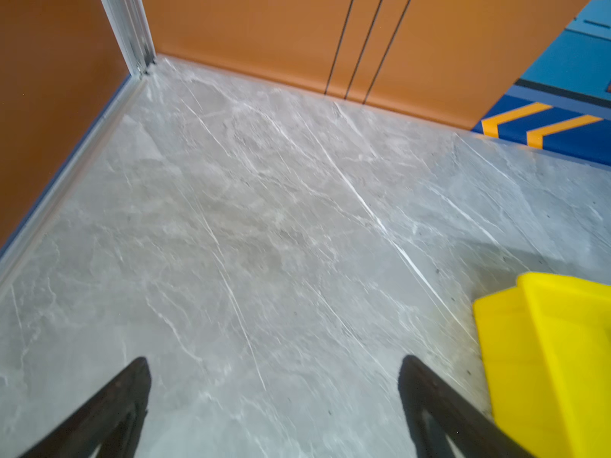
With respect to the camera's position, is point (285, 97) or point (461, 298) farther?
point (285, 97)

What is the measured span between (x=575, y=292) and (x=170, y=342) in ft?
1.299

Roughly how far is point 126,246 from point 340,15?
1.384 feet

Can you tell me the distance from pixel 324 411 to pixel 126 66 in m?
0.547

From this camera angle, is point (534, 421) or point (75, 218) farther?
point (75, 218)

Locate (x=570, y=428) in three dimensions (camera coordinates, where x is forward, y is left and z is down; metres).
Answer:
(0.214, -0.197, 0.139)

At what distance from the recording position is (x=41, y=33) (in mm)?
266

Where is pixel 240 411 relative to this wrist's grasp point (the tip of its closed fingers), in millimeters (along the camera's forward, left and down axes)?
(137, 51, 107)

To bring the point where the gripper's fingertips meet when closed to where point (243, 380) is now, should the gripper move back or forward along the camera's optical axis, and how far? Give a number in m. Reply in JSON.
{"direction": "forward", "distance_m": 0.148}

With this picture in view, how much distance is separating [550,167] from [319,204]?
0.415 metres

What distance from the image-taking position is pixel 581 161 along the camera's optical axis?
0.519 m

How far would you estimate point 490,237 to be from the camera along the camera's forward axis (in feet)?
1.242

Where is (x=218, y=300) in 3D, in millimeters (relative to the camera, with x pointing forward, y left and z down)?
(268, 95, 71)

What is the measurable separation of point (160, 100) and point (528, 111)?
606 millimetres

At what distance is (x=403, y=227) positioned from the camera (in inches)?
14.05

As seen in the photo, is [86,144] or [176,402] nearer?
[176,402]

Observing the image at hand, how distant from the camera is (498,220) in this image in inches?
15.60

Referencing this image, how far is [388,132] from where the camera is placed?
43.4 centimetres

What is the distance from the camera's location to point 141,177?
310 mm

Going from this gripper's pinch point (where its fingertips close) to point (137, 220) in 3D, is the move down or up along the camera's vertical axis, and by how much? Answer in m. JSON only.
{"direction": "up", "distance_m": 0.059}

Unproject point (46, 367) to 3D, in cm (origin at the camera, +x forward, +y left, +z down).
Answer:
(21.2, 23.5, 11.8)

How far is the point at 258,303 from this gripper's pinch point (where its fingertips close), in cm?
18.7

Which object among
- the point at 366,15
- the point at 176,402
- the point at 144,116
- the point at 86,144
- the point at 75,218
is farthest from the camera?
the point at 366,15

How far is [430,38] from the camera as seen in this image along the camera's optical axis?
40.2 centimetres

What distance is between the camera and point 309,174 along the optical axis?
0.365 meters

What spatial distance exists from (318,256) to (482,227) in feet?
0.800

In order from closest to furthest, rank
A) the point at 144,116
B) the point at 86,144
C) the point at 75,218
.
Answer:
the point at 75,218 < the point at 86,144 < the point at 144,116
